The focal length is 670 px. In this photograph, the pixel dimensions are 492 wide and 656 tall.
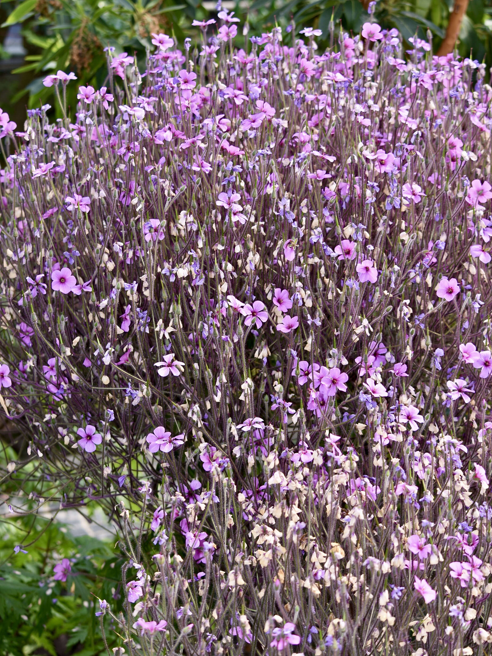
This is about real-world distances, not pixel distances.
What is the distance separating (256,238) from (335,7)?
211 centimetres

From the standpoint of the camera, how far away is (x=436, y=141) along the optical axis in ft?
8.25

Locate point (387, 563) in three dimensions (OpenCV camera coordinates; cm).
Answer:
(31, 52, 149)

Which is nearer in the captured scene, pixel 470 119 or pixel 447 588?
pixel 447 588

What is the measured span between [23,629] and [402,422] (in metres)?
2.66

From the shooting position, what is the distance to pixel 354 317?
1889 millimetres

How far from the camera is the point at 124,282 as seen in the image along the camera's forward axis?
2.07m

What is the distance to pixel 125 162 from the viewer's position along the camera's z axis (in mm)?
2295

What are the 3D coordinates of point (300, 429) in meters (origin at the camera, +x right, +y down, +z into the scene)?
(0.16, 0.29, 1.93)

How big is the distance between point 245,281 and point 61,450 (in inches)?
36.4

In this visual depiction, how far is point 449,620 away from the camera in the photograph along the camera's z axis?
170 centimetres

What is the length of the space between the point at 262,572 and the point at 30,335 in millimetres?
1090

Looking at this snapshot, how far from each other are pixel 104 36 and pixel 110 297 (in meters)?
2.40

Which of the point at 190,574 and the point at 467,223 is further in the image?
the point at 467,223

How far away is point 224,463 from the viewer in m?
1.79

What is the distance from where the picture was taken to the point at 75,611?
12.1 ft

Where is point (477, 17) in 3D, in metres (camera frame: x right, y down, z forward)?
(1.47, -1.97, 4.26)

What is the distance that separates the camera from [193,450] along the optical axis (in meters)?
2.20

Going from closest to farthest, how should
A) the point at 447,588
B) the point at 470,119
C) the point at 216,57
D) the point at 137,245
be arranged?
1. the point at 447,588
2. the point at 137,245
3. the point at 470,119
4. the point at 216,57

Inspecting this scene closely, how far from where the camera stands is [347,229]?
202 centimetres

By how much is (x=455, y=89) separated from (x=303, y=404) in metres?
1.44

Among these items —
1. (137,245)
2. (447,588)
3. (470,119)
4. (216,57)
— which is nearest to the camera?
(447,588)
